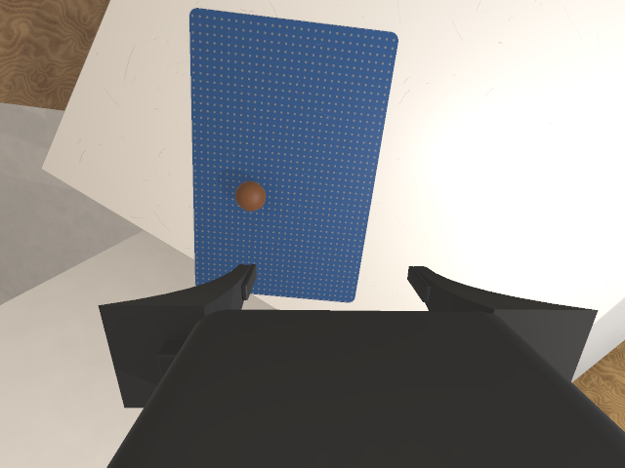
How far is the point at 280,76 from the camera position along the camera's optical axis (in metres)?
0.414

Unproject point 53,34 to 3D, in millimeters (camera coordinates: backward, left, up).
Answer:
(-574, 519, 400)

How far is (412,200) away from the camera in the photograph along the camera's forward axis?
0.471m

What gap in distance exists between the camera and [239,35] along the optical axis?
1.306ft

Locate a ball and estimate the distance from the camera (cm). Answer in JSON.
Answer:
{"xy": [250, 196], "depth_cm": 42.1}

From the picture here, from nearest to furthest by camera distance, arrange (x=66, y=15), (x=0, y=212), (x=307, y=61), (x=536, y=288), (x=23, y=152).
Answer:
(x=307, y=61) < (x=536, y=288) < (x=66, y=15) < (x=23, y=152) < (x=0, y=212)

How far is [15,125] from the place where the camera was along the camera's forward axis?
4.161 feet

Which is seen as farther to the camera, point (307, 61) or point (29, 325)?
point (29, 325)

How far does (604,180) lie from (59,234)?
6.490 feet

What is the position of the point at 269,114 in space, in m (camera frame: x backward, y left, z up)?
(-0.429, 0.065, 0.179)

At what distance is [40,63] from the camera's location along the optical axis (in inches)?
23.10

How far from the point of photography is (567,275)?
1.683 ft

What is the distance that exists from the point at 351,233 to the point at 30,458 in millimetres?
610

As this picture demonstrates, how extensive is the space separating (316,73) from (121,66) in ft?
0.918

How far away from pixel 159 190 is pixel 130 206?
0.058m

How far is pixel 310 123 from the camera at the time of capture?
1.420 ft

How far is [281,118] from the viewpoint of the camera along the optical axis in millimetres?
431

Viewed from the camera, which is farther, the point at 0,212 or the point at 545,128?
the point at 0,212
